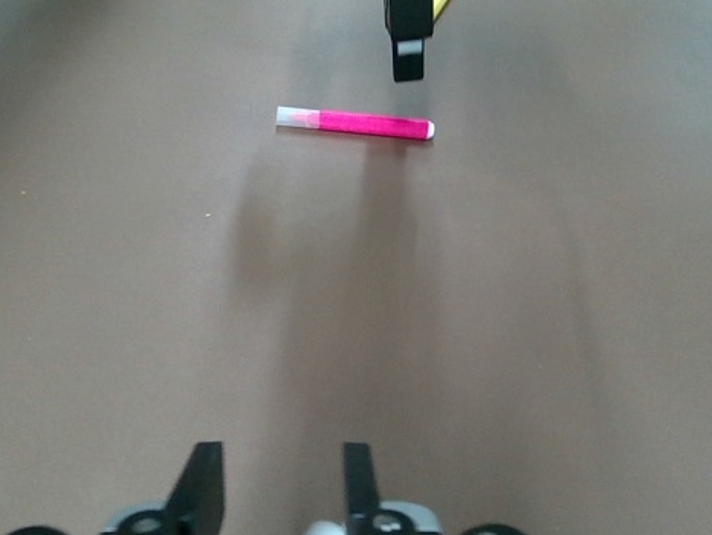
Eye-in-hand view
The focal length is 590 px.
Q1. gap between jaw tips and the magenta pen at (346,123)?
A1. 14.4 inches

